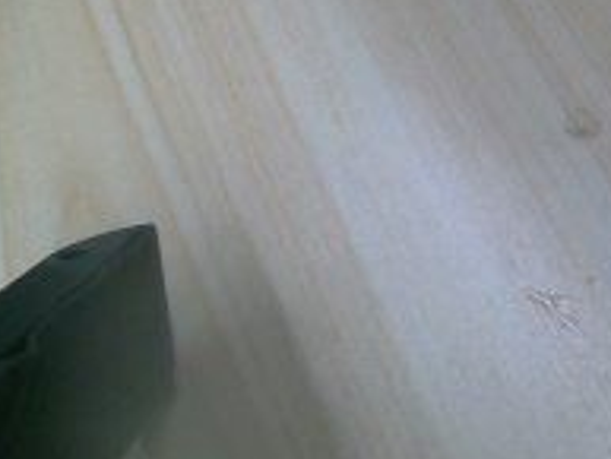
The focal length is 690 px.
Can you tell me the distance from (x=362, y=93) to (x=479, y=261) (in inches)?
1.44

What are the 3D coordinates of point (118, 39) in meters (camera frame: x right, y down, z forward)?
(-0.033, -0.034, 0.132)

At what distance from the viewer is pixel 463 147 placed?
0.110 meters

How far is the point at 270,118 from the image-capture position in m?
0.119

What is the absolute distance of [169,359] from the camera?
0.097 m

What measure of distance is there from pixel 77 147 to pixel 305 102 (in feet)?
0.125

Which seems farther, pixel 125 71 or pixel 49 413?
pixel 125 71

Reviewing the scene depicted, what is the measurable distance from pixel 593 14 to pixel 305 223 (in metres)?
0.065

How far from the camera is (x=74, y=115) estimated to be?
126 millimetres

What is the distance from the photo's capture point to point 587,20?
0.116 m

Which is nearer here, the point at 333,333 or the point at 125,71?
the point at 333,333

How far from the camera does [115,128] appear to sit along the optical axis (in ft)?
0.405

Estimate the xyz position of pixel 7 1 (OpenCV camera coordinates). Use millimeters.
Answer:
(-55, -43, 141)

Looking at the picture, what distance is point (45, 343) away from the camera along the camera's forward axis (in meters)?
0.069

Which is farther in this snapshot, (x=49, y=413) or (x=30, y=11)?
(x=30, y=11)

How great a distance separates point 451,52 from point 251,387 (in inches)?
2.57

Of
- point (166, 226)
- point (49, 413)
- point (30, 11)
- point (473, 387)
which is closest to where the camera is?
point (49, 413)

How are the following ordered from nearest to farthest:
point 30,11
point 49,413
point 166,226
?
point 49,413
point 166,226
point 30,11

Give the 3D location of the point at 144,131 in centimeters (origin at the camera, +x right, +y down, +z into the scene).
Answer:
(-2.6, -1.7, 12.2)

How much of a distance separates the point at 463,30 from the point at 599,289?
53mm

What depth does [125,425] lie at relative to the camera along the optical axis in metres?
0.083

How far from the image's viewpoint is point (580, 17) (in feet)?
0.383
